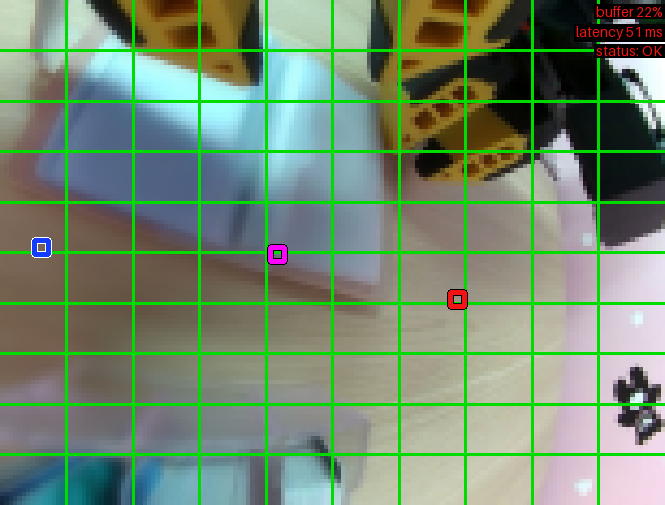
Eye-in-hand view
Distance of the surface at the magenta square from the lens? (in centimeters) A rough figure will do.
13 cm
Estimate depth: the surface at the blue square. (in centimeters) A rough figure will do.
8 cm
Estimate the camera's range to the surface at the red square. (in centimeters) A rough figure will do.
21 cm
